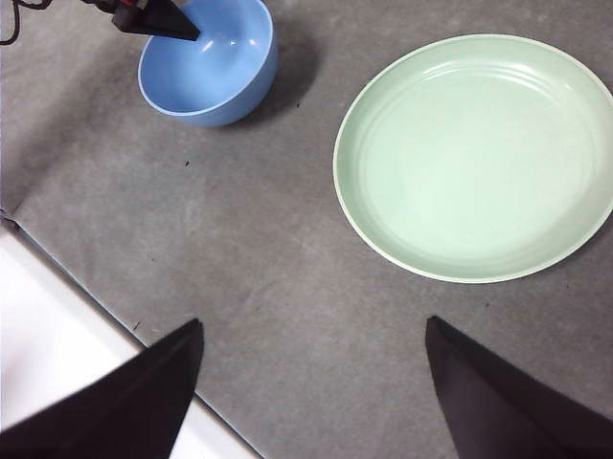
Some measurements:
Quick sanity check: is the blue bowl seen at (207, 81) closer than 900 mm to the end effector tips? Yep.
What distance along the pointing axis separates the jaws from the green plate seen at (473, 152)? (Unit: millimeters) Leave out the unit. 231
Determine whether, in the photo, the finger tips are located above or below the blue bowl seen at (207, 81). Below.
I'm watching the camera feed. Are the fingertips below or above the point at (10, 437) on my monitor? Above.
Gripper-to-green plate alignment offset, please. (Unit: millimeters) right by 124, up by 5
